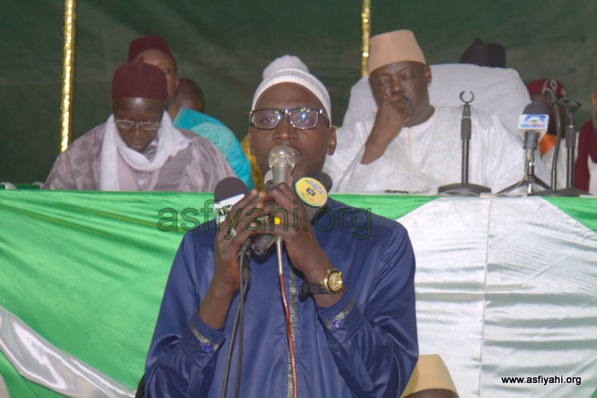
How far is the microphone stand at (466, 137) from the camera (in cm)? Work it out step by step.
Opposite edges: (464, 90), (464, 196)
True span across the view ≈ 28.1 cm
Span in the image = 196 - 90 = 106 px
Focal length ≈ 1880 px
Depth = focal length × true span / span in the image = 1880 × 28.1 / 106 = 498.4 cm
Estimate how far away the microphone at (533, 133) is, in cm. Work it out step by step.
Opposite edges: (536, 101), (529, 160)
True span across the view ≈ 15.5 cm
Span in the image = √((536 - 529)² + (160 - 101)²) = 59 px
Depth = focal length × true span / span in the image = 1880 × 15.5 / 59 = 493.9 cm
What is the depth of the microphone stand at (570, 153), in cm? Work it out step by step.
Opposite edges: (565, 98), (562, 196)
True span across the view ≈ 26.1 cm
Span in the image = √((565 - 562)² + (196 - 98)²) = 98 px
Depth = focal length × true span / span in the image = 1880 × 26.1 / 98 = 500.7 cm
